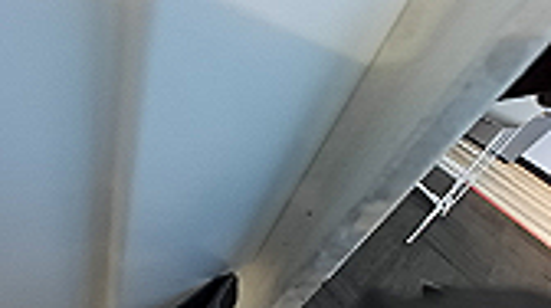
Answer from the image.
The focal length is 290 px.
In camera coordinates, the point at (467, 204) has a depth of 214 cm.
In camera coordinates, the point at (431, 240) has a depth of 171 cm.
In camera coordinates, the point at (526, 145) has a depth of 281 cm.
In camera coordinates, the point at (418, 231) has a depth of 173 cm.
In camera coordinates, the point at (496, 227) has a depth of 203 cm.
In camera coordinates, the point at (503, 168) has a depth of 286 cm.
